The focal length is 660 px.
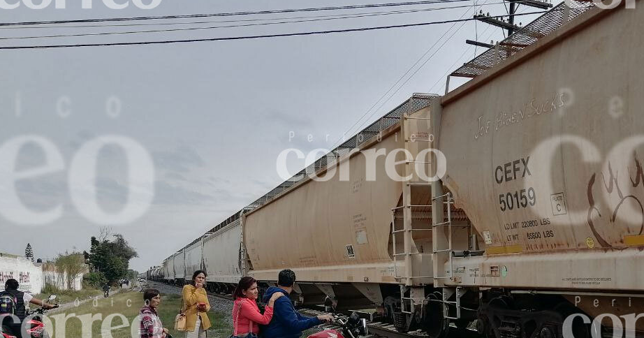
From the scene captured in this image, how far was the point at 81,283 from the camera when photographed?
221 feet

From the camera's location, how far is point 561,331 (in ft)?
25.0

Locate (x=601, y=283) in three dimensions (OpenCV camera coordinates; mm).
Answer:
(2714, 1112, 6270)

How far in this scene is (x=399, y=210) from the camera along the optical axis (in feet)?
37.3

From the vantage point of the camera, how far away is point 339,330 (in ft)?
20.6

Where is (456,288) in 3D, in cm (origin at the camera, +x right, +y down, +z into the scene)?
(202, 180, 981)

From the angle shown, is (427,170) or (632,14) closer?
(632,14)

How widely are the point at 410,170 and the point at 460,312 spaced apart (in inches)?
96.2

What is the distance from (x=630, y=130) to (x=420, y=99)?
576 cm

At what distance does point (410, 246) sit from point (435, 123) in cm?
206

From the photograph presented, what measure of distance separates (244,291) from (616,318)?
391 cm

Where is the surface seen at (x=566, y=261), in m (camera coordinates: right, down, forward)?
(2.57, 0.97, 6.79)

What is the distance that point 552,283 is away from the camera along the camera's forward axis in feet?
23.1

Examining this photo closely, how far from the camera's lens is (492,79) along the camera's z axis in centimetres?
862

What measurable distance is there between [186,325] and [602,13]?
5744 millimetres

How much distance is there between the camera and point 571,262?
6.71 meters

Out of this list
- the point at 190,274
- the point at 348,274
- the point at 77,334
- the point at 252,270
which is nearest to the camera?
the point at 348,274

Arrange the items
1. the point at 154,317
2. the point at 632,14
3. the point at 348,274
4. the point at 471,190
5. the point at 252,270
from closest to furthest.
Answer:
1. the point at 632,14
2. the point at 154,317
3. the point at 471,190
4. the point at 348,274
5. the point at 252,270

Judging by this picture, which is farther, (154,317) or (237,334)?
(154,317)

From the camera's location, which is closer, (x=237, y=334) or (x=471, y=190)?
(x=237, y=334)

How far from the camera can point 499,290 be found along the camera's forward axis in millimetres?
8730

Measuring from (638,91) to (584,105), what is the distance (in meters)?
0.79

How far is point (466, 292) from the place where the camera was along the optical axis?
996 cm
